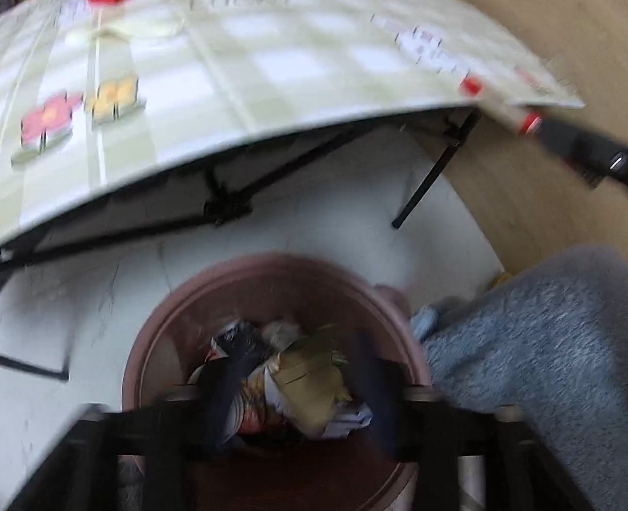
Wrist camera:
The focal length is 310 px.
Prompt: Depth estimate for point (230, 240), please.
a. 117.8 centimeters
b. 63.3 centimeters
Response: b

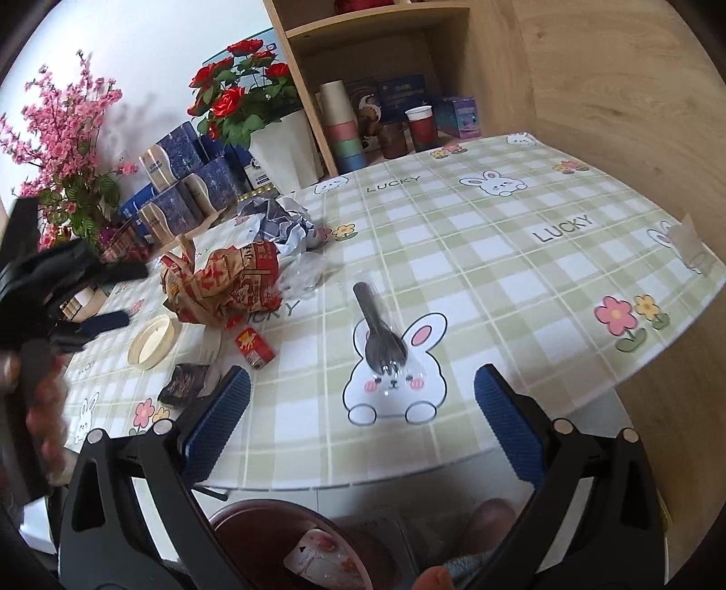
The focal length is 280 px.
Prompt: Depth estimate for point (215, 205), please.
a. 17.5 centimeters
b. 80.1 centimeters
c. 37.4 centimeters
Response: b

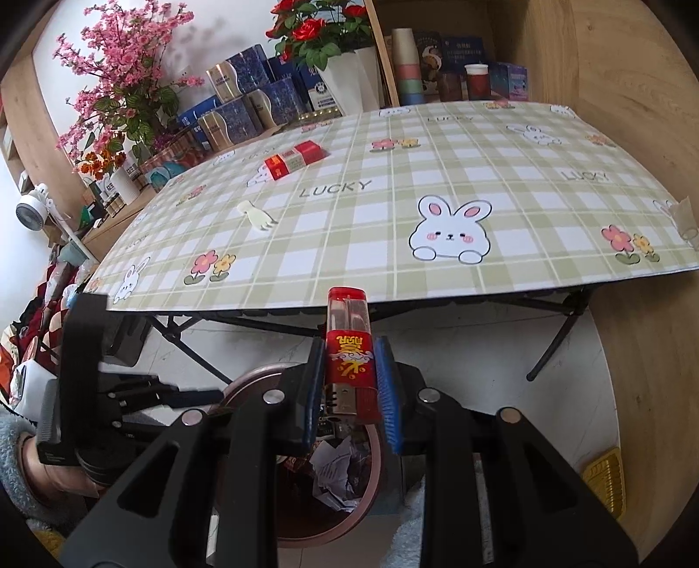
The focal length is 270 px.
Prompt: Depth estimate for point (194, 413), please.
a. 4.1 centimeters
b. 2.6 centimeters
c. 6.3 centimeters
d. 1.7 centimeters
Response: c

